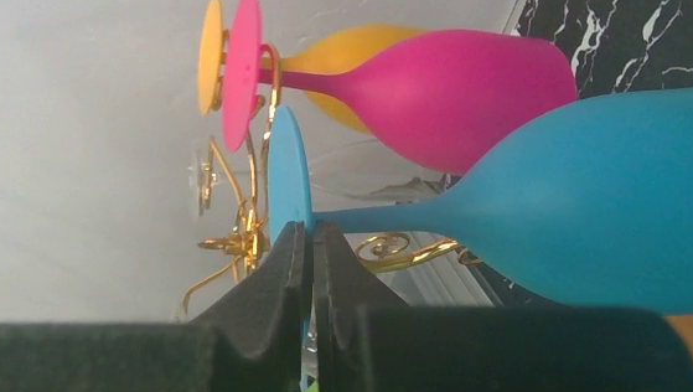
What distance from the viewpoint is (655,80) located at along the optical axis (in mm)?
429

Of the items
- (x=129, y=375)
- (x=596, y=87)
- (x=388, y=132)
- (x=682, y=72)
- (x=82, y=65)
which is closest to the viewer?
(x=129, y=375)

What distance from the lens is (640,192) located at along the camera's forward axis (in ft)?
0.496

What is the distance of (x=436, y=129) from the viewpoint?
0.864ft

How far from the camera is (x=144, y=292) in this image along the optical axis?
0.721 m

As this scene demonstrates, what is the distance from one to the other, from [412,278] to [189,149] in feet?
1.130

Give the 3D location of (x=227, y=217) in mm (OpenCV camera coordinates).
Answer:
(-154, 27, 689)

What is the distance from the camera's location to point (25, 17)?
470 mm

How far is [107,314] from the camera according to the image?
28.44 inches

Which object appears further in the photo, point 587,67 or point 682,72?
point 587,67

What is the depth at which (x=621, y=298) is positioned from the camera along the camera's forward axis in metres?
0.158

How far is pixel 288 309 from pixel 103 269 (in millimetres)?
667

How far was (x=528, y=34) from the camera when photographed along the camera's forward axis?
21.71 inches

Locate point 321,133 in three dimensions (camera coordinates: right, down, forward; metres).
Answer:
(-0.031, -0.078, 0.660)

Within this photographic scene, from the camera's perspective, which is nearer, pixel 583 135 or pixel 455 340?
pixel 455 340

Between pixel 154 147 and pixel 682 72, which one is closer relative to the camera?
pixel 682 72

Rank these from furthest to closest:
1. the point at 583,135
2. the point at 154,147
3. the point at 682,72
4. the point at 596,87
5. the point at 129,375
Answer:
the point at 154,147
the point at 596,87
the point at 682,72
the point at 583,135
the point at 129,375

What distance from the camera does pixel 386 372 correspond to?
0.033m

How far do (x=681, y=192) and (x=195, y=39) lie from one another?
0.484 meters

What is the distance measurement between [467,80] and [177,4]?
1.187 ft

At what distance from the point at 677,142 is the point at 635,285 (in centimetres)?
4.2

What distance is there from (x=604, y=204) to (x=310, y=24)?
0.467 metres

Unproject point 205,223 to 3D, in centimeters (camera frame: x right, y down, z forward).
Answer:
(-18.2, 3.5, 68.3)
